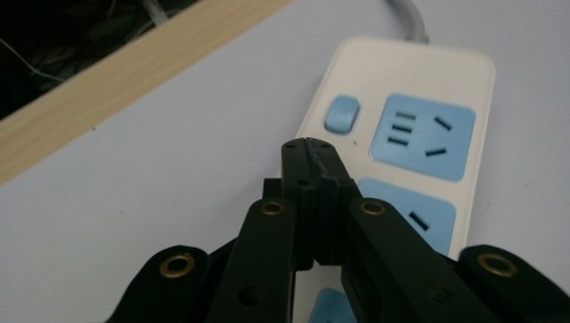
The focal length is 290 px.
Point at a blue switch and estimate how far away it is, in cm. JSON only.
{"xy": [343, 109], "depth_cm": 12.8}
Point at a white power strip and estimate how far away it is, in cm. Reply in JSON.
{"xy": [398, 111], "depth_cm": 12.4}
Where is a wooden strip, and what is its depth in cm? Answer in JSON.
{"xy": [92, 97], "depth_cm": 24.4}
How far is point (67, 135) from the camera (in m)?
0.23
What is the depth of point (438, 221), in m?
0.10
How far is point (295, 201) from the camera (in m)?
0.08
